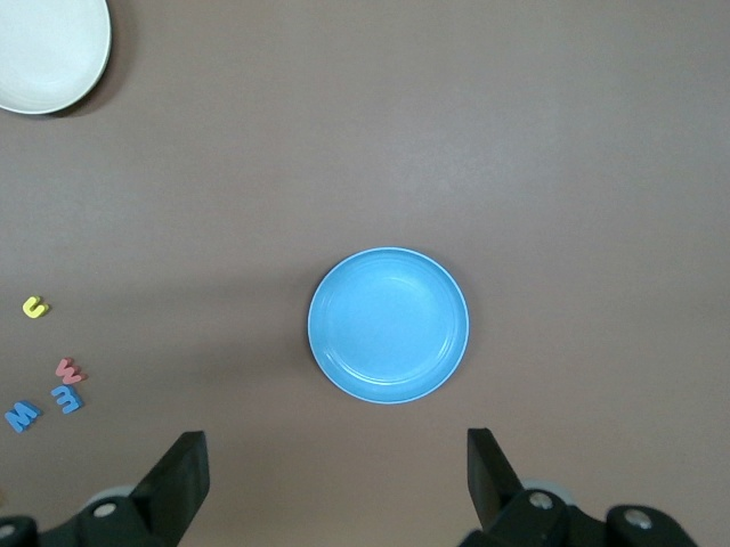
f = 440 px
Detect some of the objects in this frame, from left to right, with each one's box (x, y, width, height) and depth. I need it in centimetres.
1. white plate: [0, 0, 111, 114], 52.2 cm
2. blue letter: [5, 401, 37, 32], 58.9 cm
3. blue letter: [50, 385, 33, 29], 58.1 cm
4. blue plate: [308, 247, 161, 156], 56.1 cm

